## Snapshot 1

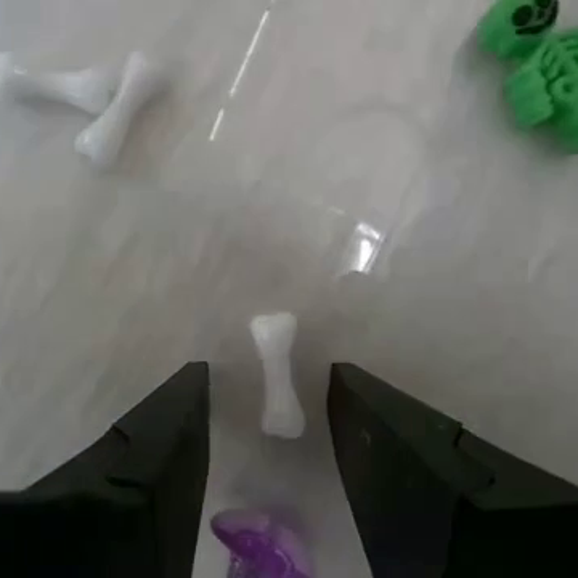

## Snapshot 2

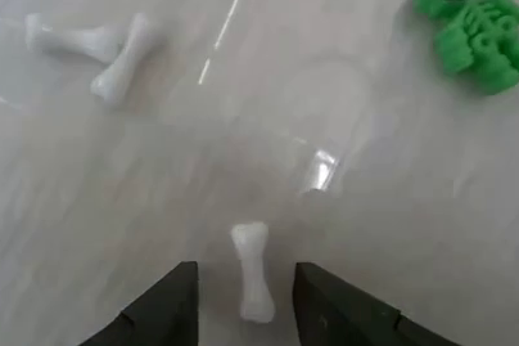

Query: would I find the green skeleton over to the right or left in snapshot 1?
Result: right
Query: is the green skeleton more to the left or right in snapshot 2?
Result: right
